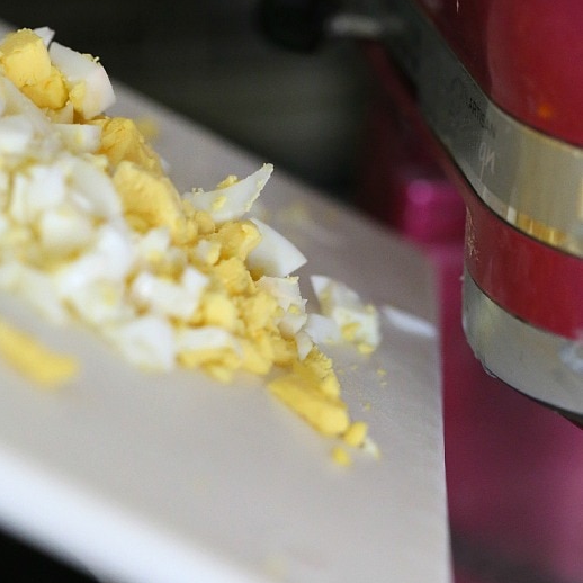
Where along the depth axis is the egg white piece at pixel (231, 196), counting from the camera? Around 31.4 centimeters.
